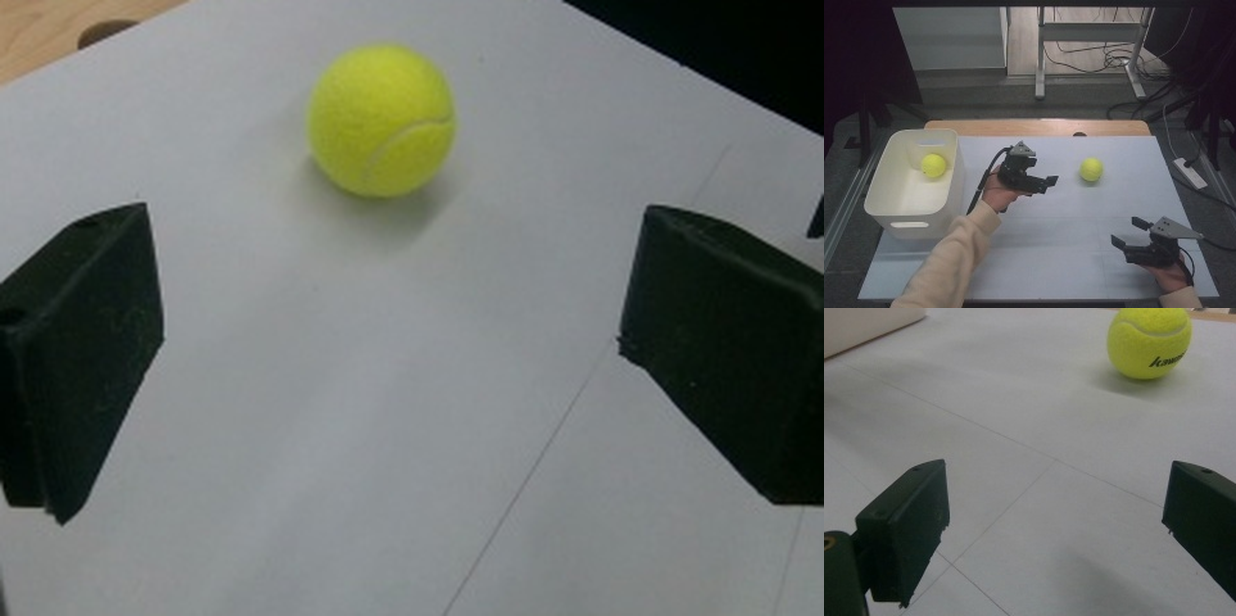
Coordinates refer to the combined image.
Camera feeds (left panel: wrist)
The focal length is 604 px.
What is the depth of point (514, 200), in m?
0.305
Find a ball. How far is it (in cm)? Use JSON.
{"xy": [384, 120], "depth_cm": 24.3}
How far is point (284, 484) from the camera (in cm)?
20.5
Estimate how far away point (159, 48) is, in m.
0.326
